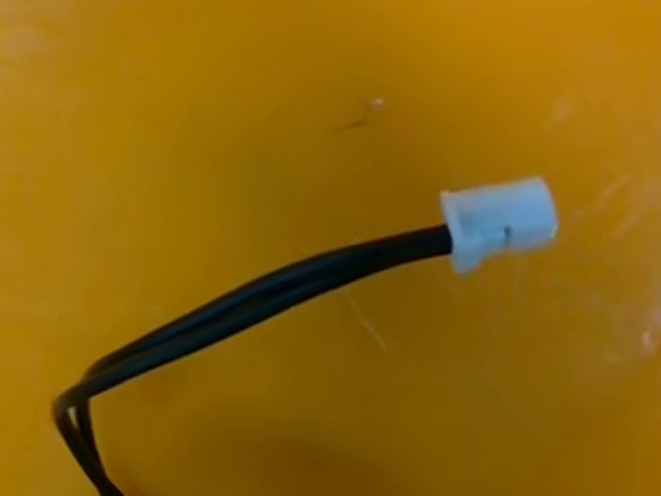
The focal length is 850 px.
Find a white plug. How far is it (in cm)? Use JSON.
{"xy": [496, 222], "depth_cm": 10.2}
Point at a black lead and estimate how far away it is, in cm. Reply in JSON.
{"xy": [258, 310], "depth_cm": 10.2}
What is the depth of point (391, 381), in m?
0.106
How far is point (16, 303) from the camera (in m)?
0.099
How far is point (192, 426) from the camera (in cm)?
10.5
